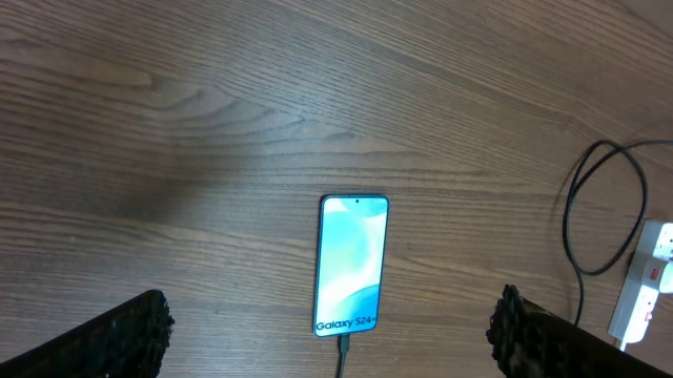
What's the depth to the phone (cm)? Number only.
35.7
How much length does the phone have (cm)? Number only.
15.7
